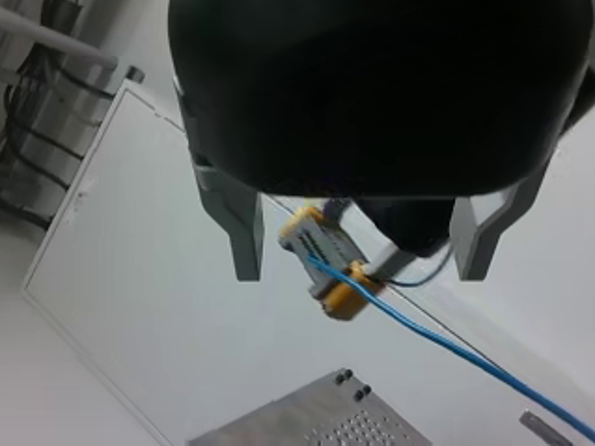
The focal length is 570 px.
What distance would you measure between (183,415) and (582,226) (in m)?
1.038

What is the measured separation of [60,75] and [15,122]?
204 mm

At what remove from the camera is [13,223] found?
1.984 metres

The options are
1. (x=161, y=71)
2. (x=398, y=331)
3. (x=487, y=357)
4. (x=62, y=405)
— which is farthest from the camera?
(x=161, y=71)

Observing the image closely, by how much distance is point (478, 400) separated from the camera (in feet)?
3.549

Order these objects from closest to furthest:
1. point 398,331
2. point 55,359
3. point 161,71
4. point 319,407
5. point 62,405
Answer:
point 319,407 → point 398,331 → point 62,405 → point 55,359 → point 161,71

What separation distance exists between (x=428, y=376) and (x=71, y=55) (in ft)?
4.728

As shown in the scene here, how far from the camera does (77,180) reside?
158.1 cm

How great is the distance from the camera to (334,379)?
2.238 ft

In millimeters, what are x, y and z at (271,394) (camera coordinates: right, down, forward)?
(-60, 393, 1291)

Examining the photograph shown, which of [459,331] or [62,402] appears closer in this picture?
[459,331]

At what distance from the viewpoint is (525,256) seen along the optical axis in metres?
1.284

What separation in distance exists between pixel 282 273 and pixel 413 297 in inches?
11.86

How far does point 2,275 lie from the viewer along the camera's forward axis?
170.5cm

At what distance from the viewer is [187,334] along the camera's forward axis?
1.400 meters

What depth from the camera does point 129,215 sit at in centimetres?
149.2

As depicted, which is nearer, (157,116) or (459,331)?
(459,331)

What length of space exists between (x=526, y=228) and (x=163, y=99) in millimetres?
979

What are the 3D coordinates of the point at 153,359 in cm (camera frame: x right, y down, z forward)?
(-36.4, 34.6, 144.4)

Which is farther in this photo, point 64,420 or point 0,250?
point 0,250

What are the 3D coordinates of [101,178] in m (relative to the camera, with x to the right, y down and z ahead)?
(-0.522, -0.119, 1.540)

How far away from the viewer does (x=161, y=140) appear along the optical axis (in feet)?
4.773

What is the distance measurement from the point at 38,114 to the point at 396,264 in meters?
1.845
